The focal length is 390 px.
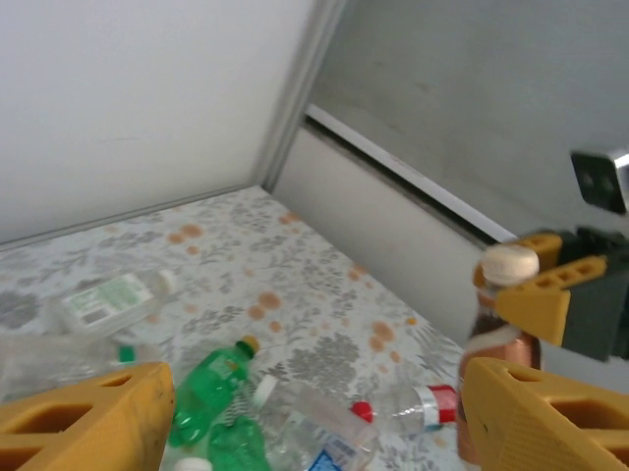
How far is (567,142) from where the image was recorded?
0.67 metres

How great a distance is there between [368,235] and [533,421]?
2.957 ft

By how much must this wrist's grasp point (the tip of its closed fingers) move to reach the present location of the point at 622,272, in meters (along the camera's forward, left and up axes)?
(0.117, -0.170, 0.015)

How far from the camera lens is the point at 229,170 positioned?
3.028 ft

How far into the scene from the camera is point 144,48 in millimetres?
567

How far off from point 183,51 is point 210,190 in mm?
348

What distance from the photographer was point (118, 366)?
16.79 inches

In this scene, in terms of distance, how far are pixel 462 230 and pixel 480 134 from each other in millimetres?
202

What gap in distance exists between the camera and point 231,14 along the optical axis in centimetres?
64.8

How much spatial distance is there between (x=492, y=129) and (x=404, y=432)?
0.56 m

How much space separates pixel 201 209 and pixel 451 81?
55.4 centimetres

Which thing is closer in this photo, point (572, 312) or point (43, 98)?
point (572, 312)

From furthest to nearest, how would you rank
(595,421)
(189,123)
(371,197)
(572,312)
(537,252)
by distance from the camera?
(371,197) → (189,123) → (537,252) → (572,312) → (595,421)

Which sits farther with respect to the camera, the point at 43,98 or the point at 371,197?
the point at 371,197

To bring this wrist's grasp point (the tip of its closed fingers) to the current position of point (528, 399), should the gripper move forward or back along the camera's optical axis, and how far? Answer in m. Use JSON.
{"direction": "back", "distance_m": 0.025}

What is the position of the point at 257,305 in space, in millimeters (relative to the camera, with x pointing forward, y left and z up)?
(641, 87, -116)

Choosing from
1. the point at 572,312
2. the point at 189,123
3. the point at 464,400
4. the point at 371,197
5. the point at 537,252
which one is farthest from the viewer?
the point at 371,197

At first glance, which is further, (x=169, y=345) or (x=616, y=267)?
(x=169, y=345)

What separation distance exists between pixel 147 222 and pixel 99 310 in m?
0.25

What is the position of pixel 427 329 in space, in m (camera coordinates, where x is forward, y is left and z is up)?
(0.772, -0.233, -0.187)

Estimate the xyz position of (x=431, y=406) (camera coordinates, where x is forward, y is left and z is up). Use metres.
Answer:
(0.533, -0.169, -0.238)

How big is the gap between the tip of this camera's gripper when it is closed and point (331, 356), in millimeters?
548

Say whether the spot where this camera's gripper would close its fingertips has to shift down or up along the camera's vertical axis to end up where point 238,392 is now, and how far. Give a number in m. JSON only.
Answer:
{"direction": "down", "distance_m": 0.154}

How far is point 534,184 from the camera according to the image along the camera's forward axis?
71.9cm

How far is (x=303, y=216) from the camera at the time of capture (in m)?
1.05

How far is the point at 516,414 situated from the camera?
7.0 cm

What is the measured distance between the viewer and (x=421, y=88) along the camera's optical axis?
785 millimetres
